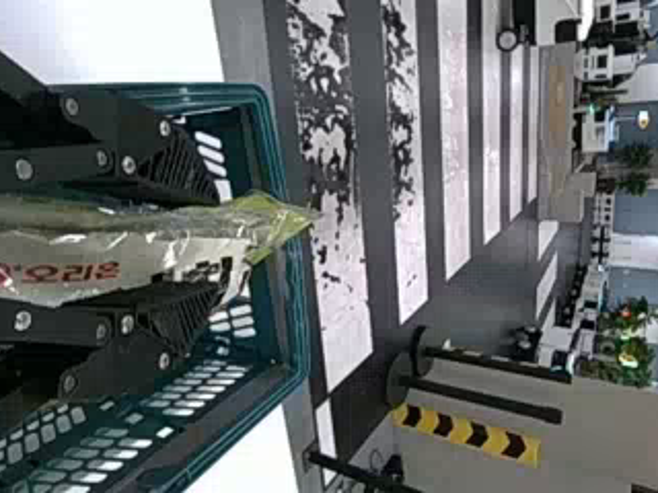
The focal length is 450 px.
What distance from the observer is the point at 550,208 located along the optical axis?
5.916 metres

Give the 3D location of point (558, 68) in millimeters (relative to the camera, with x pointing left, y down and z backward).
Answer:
(-3194, -2482, -5948)

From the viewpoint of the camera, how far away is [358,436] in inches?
89.20

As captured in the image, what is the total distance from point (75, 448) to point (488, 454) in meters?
2.447

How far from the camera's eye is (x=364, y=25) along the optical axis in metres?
2.013

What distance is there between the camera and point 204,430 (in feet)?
0.885

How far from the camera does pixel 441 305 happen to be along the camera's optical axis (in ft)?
10.134

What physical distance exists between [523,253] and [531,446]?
140.65 inches

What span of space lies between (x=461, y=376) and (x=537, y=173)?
3723 mm

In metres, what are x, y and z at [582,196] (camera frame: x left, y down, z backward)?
(-3.511, -0.697, -5.899)

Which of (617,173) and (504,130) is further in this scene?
(617,173)

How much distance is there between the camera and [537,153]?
553.6 centimetres

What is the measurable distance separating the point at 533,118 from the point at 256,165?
5725mm

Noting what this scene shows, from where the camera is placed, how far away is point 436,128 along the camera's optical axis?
9.156 ft

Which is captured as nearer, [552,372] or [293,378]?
[293,378]

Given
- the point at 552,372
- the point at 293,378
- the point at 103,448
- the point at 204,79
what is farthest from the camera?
the point at 552,372

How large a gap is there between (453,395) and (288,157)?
151.6 centimetres

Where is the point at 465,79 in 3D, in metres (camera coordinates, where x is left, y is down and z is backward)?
(-0.989, -1.211, -3.139)

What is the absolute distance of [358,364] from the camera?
2209 mm

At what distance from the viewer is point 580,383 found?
102.72 inches

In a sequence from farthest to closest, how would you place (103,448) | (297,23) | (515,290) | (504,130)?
(515,290), (504,130), (297,23), (103,448)

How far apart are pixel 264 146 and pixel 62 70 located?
167mm

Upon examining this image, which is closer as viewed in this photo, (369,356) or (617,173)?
(369,356)
